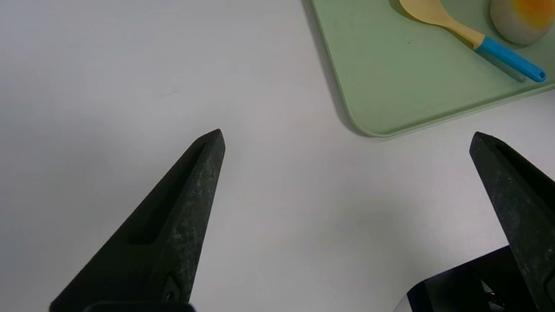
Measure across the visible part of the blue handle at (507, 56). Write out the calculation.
True size ≈ 7.6 cm
Edge pixels: (482, 43), (546, 77)
Apparent size = √((546 − 482)² + (77 − 43)²) = 72 px
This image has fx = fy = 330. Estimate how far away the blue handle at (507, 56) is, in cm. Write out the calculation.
Depth = focal length × true size / apparent size = 330 × 7.6 / 72 = 34.8 cm
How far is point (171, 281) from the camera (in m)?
0.074
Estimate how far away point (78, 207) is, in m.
0.274
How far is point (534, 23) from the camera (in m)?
0.330
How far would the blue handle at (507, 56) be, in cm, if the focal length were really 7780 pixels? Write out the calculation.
Depth = focal length × true size / apparent size = 7780 × 7.6 / 72 = 821.2 cm
